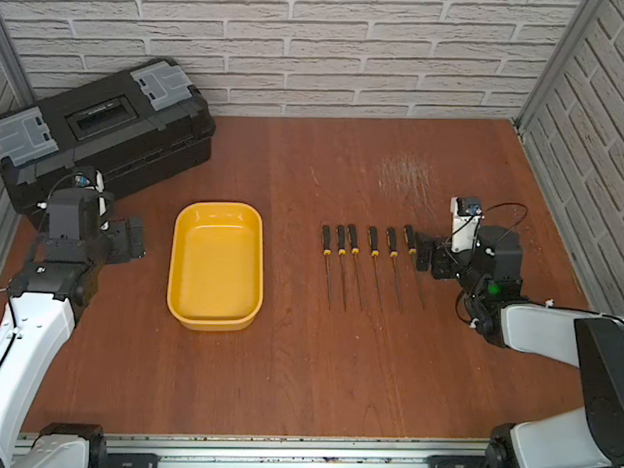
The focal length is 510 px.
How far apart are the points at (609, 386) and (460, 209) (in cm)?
39.7
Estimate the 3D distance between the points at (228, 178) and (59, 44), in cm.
47.0
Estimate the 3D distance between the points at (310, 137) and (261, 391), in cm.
57.9
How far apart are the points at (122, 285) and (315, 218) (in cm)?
40.3
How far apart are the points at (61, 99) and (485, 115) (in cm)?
98.0
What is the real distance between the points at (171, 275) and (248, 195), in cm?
27.2
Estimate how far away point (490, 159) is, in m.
1.170
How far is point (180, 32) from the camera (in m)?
1.095
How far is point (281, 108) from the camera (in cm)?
125.2
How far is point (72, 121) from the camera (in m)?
0.980
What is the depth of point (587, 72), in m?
1.052
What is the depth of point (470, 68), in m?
1.163
